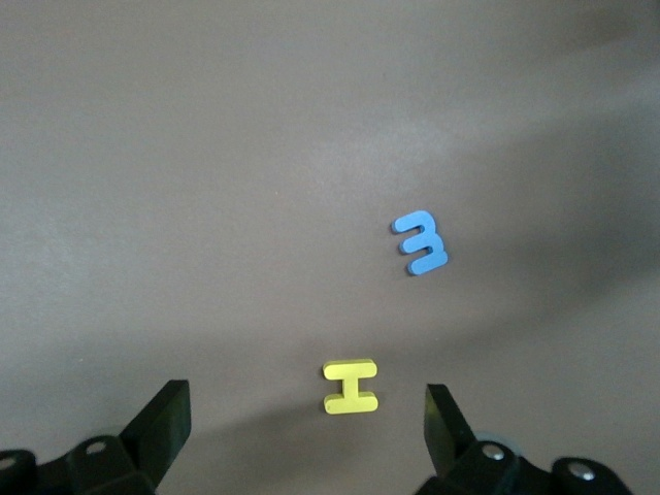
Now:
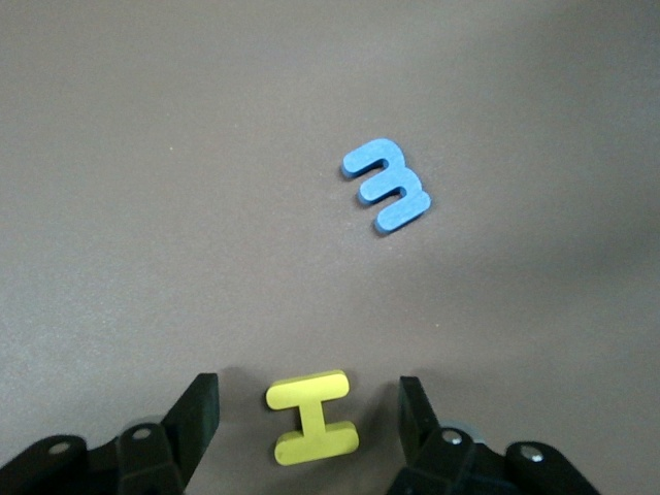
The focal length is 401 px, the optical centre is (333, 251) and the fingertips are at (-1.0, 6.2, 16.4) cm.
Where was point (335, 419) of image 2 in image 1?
[365, 389]
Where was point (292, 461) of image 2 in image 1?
[336, 412]
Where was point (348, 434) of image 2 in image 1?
[371, 400]
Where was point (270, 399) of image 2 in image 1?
[326, 373]
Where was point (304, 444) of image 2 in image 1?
[344, 403]
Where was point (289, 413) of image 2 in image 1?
[336, 381]
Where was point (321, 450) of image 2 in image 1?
[354, 407]
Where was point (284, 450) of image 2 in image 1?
[331, 405]
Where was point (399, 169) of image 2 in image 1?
[431, 234]
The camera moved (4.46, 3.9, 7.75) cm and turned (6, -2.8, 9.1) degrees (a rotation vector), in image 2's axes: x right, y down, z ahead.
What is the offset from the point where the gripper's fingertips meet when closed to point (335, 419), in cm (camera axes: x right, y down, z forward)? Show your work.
In image 1: (365, 389)
Lens distortion: small
Corrected for the turn = (365, 389) rotated by (-6, 2.8, -9.1) degrees = (413, 430)
Parallax in x = 413 − 335 = 78 px
Pixels from centre = 413 − 333 = 80 px
Depth = (focal length × move right − pixels from centre × move ahead) / parallax = (401 × 4.46 − 80 × 7.75) / 78 = (1788.46 − 620) / 78 = 1168.46 / 78 = 15.0 cm
Right of the camera = (x − centre x) × depth / focal length = (335 − 333) × 15.0 / 401 = 0.1 cm
Down from the camera = (y − centre y) × depth / focal length = (419 − 251) × 15.0 / 401 = 6.3 cm
Offset = (right, down, depth) − fingertips = (0.1, 6.3, 15.0) − (-1.0, 6.2, 16.4) = (1.1, 0.1, -1.4) cm
Between the fingers? yes
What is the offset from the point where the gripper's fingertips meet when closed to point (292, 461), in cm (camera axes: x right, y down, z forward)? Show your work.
In image 1: (336, 412)
Lens distortion: small
Corrected for the turn = (336, 412) rotated by (-6, 2.8, -9.1) degrees = (386, 459)
Parallax in x = 386 − 292 = 94 px
Pixels from centre = 386 − 333 = 53 px
Depth = (focal length × move right − pixels from centre × move ahead) / parallax = (401 × 4.46 − 53 × 7.75) / 94 = (1788.46 − 410.75) / 94 = 1377.71 / 94 = 14.7 cm
Right of the camera = (x − centre x) × depth / focal length = (292 − 333) × 14.7 / 401 = -1.5 cm
Down from the camera = (y − centre y) × depth / focal length = (461 − 251) × 14.7 / 401 = 7.7 cm
Offset = (right, down, depth) − fingertips = (-1.5, 7.7, 14.7) − (-1.0, 6.2, 16.4) = (-0.5, 1.5, -1.7) cm
Between the fingers? maybe
